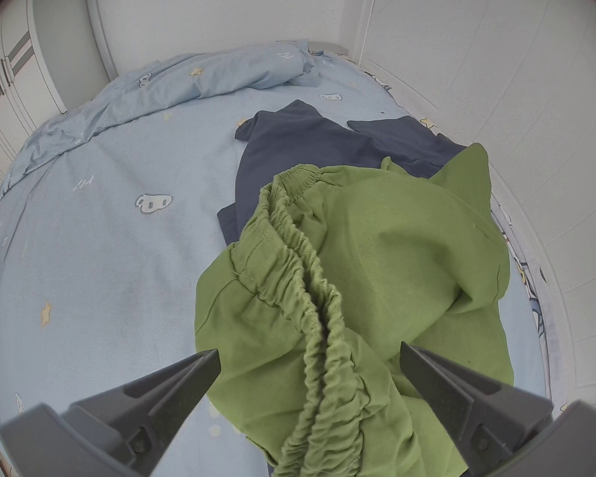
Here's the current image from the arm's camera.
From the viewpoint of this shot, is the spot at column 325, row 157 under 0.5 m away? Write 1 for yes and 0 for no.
1

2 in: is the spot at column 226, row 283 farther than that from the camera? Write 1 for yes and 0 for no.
1

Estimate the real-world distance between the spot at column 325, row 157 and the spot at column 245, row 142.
127 mm

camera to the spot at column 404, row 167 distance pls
266 mm

